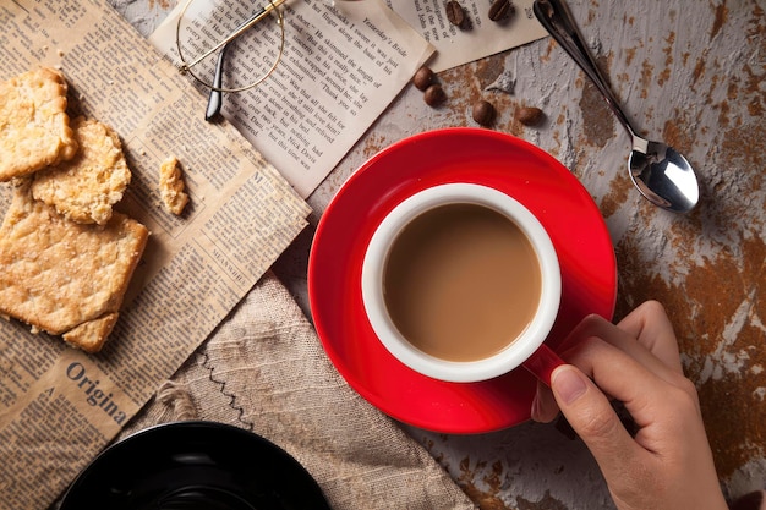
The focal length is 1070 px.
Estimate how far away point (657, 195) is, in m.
0.554
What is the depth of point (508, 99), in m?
0.564
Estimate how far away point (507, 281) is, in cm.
51.0
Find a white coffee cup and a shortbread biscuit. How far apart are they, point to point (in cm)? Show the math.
White coffee cup: at (515, 347), depth ≈ 49.0 cm
Shortbread biscuit: at (86, 175), depth ≈ 54.9 cm
Offset across the image ≈ 22.8 cm
Depth offset = 54.9 − 49.0 = 5.9 cm
Distance = √(offset across the image² + depth offset²) = √(22.8² + 5.9²) = 23.6 cm
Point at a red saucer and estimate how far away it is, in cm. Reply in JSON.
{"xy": [394, 188], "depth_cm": 52.8}
